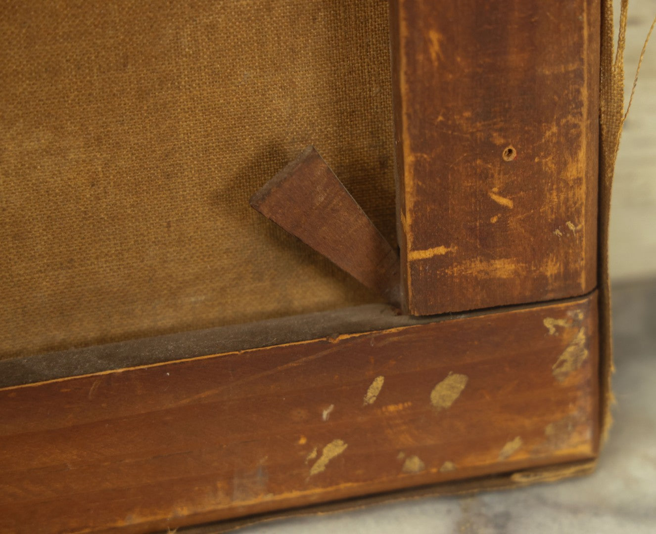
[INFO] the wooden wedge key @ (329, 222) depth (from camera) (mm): 189
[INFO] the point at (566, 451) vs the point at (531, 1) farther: point at (566, 451)
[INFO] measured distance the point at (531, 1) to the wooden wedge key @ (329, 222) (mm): 57
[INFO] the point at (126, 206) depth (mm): 190
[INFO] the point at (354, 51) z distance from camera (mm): 188
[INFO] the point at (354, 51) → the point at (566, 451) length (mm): 98
